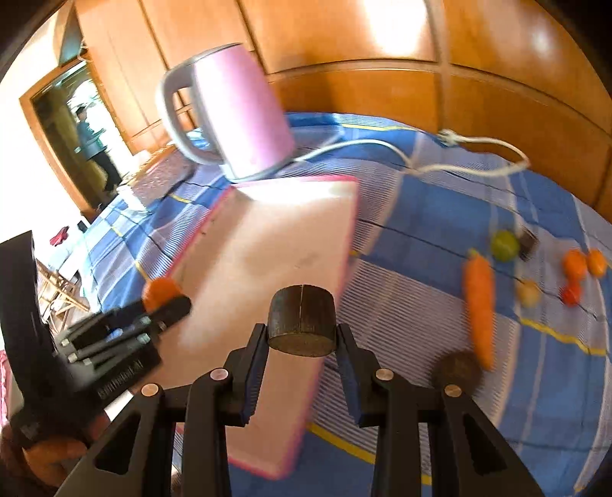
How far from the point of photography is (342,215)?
260 mm

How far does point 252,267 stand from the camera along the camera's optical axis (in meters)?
0.246

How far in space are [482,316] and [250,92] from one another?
391 millimetres

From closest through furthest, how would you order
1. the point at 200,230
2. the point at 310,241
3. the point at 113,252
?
the point at 310,241 < the point at 200,230 < the point at 113,252

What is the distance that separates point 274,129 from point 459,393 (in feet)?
1.275

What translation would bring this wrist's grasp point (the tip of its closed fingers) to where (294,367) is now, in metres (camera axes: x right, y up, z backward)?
(-0.006, -0.041, -0.040)

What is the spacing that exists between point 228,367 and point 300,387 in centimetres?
9.4

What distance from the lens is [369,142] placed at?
36.7 centimetres

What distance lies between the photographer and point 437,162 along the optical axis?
0.967ft

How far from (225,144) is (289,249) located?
0.215 meters

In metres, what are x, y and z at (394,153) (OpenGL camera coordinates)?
(0.156, 0.190, -0.338)

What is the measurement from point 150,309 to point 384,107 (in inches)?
18.95

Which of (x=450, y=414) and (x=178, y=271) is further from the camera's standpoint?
(x=178, y=271)

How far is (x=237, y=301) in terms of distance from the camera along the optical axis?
0.223m

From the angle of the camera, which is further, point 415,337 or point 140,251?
point 140,251

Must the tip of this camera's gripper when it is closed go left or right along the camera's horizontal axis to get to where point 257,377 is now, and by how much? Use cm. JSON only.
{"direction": "left", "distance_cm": 1.8}

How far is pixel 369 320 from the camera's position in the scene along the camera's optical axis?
184 mm

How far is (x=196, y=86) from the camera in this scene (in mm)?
244

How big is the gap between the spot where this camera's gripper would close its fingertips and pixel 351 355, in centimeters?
4.4

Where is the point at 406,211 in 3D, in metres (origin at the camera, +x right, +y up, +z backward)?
(0.124, 0.064, -0.250)

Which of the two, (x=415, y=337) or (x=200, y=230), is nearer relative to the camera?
(x=415, y=337)

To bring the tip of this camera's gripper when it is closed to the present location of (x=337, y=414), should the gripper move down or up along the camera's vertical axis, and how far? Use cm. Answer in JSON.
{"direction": "down", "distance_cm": 6.9}

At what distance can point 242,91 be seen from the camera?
0.266 metres

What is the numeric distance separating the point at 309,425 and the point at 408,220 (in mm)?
225

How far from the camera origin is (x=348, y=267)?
0.727ft

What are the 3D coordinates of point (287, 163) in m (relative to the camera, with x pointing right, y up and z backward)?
(-0.023, 0.175, -0.372)

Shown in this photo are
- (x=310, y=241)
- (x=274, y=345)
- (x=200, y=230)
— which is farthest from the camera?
(x=200, y=230)
